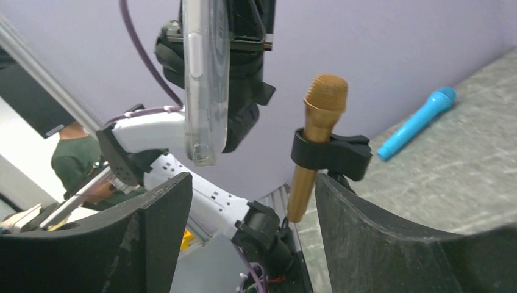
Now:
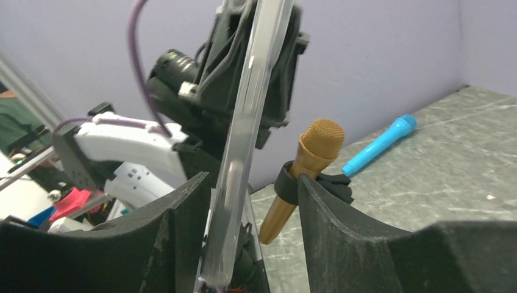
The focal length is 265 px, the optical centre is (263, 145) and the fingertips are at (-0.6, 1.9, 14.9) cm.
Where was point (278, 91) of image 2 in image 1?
[247, 2]
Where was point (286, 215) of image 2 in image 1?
[308, 184]
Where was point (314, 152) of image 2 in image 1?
[320, 106]
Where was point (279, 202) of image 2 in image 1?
[299, 170]
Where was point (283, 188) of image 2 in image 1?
[299, 153]
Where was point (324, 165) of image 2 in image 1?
[333, 119]
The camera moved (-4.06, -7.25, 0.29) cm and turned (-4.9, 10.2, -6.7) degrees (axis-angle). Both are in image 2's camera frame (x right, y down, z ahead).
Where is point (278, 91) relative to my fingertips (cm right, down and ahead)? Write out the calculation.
In image 1: (247, 2)
Lens distortion: small
Without the rotation = (247, 2) rotated by (4.9, -10.2, 6.7) degrees = (216, -36)
Disparity in y = -36 - 91 = -127 px
Pixels from centre = -36 - 145 = -181 px
Depth = (focal length · move down - pixels from centre · move ahead) / disparity = (265 · (-7.25) - (-181) · 0.29) / (-127) = (-1921.25 - (-52.49)) / (-127) = -1868.76 / (-127) = 14.7 cm
Right of the camera = (x - centre x) · depth / focal length = (278 - 263) · 14.7 / 265 = 0.8 cm
Down from the camera = (y - centre y) · depth / focal length = (91 - 145) · 14.7 / 265 = -3.0 cm
Offset = (right, down, depth) - fingertips = (0.8, -3.0, 14.7) - (-0.6, 1.9, 14.9) = (1.4, -4.9, -0.2) cm
Between the fingers? no
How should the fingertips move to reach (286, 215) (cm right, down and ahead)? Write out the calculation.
In image 1: (308, 184)
Lens distortion: small
Without the rotation = (308, 184) rotated by (4.9, -10.2, 6.7) degrees = (257, 163)
Disparity in y = 163 - 215 = -52 px
Pixels from centre = 163 - 145 = 18 px
Depth = (focal length · move down - pixels from centre · move ahead) / disparity = (265 · (-7.25) - 18 · 0.29) / (-52) = (-1921.25 - 5.22) / (-52) = -1926.47 / (-52) = 37.0 cm
Right of the camera = (x - centre x) · depth / focal length = (286 - 263) · 37.0 / 265 = 3.2 cm
Down from the camera = (y - centre y) · depth / focal length = (215 - 145) · 37.0 / 265 = 9.8 cm
Offset = (right, down, depth) - fingertips = (3.2, 9.8, 37.0) - (-0.6, 1.9, 14.9) = (3.8, 7.9, 22.1) cm
Between the fingers? no
